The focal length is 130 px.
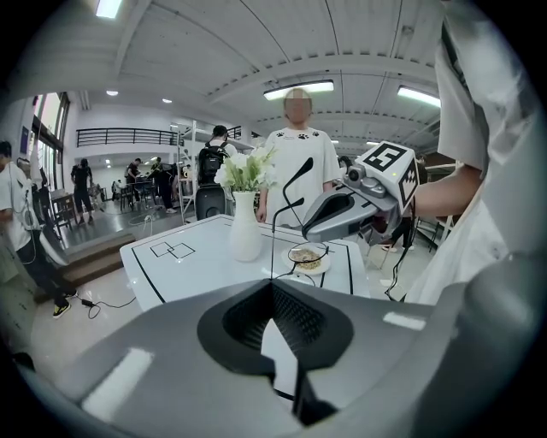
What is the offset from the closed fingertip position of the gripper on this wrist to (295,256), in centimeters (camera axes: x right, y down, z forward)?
(7.7, 7.8, 30.4)

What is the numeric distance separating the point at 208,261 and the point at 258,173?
30.5cm

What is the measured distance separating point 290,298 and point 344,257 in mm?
421

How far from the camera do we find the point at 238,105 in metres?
2.609

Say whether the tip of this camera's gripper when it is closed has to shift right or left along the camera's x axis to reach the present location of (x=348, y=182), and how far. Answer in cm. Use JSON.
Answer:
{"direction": "right", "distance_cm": 11.5}

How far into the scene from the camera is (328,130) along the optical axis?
3.823m

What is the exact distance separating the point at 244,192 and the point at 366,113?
4116 mm

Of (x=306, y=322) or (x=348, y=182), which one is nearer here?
(x=306, y=322)

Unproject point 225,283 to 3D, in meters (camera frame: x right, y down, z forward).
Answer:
(-0.113, 0.169, 0.296)

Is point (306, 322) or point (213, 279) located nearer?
point (306, 322)

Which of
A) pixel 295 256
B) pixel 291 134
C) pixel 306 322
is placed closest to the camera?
pixel 306 322

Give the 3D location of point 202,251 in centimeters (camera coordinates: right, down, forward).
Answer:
(-24.0, 12.4, 41.8)

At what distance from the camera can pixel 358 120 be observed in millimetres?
2516

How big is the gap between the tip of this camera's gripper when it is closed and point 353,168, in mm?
178

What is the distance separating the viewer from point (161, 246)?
0.404 metres

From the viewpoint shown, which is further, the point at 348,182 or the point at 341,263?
the point at 341,263

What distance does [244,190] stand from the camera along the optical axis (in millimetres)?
338

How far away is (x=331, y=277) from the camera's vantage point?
318mm

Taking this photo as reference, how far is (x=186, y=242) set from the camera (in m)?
0.463

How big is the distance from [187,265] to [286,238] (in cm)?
39.3

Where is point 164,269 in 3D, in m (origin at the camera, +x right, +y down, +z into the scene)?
(-0.312, 0.155, 0.304)

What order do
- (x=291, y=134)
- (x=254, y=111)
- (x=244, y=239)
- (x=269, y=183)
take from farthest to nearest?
(x=254, y=111), (x=291, y=134), (x=244, y=239), (x=269, y=183)

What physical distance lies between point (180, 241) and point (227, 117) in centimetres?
367.0

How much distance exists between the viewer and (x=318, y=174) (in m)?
0.675

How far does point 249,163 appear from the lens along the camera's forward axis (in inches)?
10.98

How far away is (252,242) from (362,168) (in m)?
0.314

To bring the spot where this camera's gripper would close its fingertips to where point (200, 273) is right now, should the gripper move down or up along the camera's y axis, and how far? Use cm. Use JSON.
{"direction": "down", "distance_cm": 10.5}
